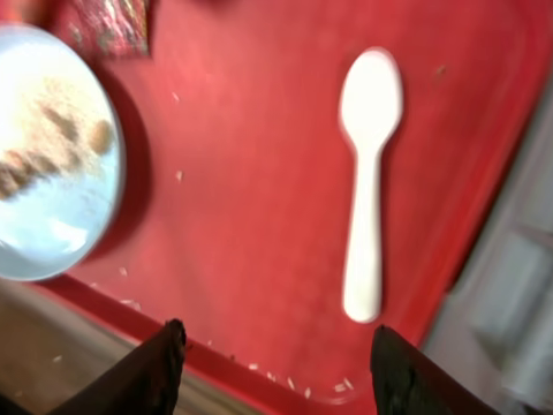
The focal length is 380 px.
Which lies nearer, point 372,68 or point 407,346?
point 407,346

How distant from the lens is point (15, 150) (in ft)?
0.928

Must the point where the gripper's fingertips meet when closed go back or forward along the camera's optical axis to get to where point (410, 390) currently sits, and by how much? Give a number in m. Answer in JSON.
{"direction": "back", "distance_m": 0.026}

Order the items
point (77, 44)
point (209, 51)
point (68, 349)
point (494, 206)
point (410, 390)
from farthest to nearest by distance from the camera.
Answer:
1. point (68, 349)
2. point (77, 44)
3. point (209, 51)
4. point (494, 206)
5. point (410, 390)

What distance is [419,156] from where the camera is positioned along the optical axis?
21.9cm

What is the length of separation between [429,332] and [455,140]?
0.112m

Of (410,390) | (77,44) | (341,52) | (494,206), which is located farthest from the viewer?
(77,44)

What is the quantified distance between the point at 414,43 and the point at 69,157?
24.6cm

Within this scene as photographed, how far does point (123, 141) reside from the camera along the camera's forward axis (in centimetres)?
26.3

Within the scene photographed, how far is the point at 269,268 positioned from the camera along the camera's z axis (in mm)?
250

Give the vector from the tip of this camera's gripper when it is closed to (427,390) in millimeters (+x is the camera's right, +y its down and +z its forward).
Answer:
(26, -4, -32)

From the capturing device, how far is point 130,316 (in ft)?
0.919

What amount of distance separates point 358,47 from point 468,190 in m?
0.105

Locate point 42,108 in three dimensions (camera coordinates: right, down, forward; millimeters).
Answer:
(-173, -73, 274)

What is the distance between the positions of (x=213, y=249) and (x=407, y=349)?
0.195 meters

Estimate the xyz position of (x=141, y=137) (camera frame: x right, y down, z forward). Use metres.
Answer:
(-0.096, -0.049, 0.265)

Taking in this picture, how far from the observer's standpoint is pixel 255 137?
0.244 metres

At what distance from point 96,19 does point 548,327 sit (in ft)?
1.024

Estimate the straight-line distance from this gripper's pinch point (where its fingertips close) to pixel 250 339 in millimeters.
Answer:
174

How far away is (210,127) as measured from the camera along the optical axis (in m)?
0.251

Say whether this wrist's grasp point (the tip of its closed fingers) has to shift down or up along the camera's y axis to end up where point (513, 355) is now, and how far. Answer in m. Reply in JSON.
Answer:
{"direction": "down", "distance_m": 0.022}

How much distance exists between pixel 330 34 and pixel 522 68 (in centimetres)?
10.7

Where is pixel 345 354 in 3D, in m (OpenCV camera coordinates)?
(0.044, 0.095, 0.242)

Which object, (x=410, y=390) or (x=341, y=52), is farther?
(x=341, y=52)

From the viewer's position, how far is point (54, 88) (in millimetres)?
269

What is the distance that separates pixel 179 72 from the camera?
0.253 m

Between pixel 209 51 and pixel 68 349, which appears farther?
pixel 68 349
